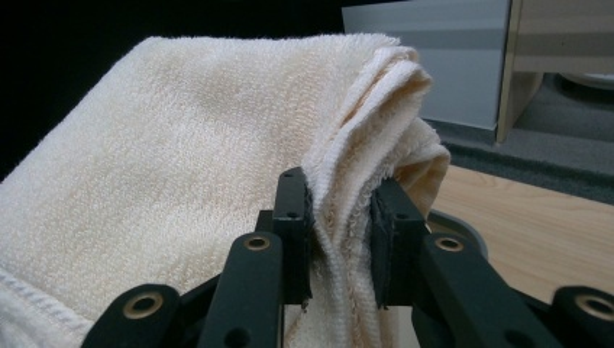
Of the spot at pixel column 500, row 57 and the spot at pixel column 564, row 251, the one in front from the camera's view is the spot at pixel column 564, row 251.
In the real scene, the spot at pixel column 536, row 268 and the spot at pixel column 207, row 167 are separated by 13.0 in, point to point.
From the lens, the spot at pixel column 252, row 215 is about 3.6 in away.
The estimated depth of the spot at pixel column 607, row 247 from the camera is 11.7 in.
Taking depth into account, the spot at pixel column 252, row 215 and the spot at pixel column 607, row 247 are 14.5 in apart.
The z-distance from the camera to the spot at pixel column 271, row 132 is 3.9 in.
